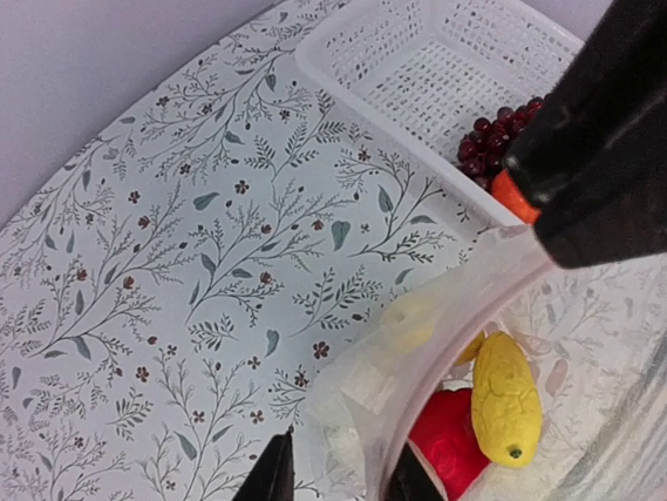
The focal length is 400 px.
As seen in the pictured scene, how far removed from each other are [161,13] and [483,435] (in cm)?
57.6

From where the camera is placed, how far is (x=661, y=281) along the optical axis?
1.226ft

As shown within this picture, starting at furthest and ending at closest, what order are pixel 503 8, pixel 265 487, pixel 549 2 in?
pixel 549 2 > pixel 503 8 > pixel 265 487

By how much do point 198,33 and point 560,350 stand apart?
621mm

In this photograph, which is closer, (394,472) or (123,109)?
(394,472)

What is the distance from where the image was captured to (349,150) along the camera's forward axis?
1.465 feet

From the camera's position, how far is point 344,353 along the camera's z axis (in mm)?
375

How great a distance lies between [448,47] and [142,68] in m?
0.426

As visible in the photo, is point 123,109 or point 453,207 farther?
point 123,109

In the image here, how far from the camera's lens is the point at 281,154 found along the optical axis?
451 mm

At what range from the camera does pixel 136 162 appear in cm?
46.5

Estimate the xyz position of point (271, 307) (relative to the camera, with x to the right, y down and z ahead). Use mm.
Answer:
(-63, 58, 399)

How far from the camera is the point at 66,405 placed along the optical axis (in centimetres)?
37.8

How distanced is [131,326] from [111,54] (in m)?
0.348

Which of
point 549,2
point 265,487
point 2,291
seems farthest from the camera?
point 549,2

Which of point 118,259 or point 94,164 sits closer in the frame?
point 118,259

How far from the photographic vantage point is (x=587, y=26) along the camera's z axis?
1.483 ft

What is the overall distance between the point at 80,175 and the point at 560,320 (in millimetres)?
621

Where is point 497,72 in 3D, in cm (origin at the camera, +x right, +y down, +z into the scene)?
(21.6, -23.4, 46.1)

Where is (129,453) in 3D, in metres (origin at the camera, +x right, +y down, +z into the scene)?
(-0.222, 0.221, 0.359)

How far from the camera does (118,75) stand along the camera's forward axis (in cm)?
45.9

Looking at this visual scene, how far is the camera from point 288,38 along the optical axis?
0.509 metres

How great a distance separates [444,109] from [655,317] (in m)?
0.362
